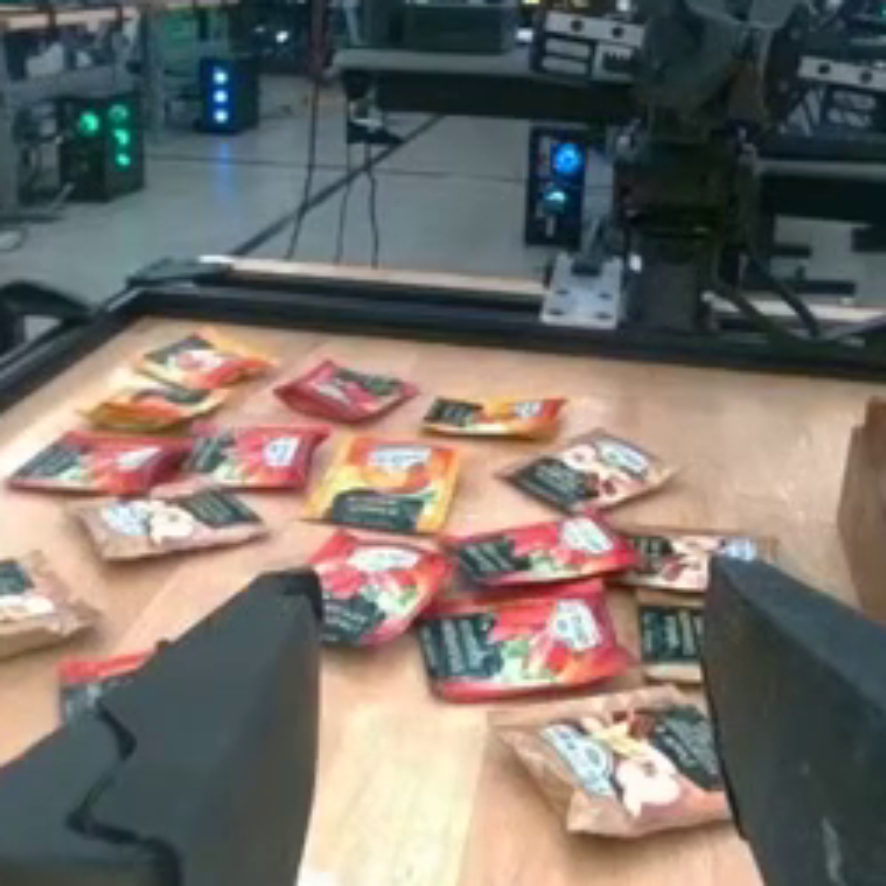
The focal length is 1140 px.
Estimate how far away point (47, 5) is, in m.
4.792
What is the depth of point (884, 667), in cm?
7.9
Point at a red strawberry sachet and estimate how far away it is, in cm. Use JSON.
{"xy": [565, 551], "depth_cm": 47.8}
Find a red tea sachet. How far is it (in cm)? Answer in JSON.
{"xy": [516, 646], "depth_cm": 41.9}
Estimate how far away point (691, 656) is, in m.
0.423
